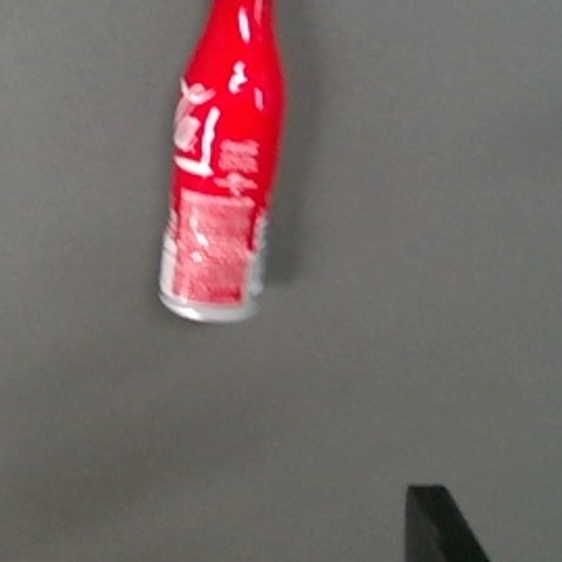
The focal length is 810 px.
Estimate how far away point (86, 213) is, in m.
0.44
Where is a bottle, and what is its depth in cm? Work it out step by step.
Position in the image: (232, 90)
Endpoints: (176, 118), (280, 131)
Size in pixels = √((280 - 176)² + (131 - 118)²) = 105 px
Physical size ≈ 5.0 cm
Distance = focal length · physical size / size in pixels = 810 · 5.0 / 105 = 38.6 cm
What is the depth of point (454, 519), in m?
0.12
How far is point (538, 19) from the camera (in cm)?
40.0
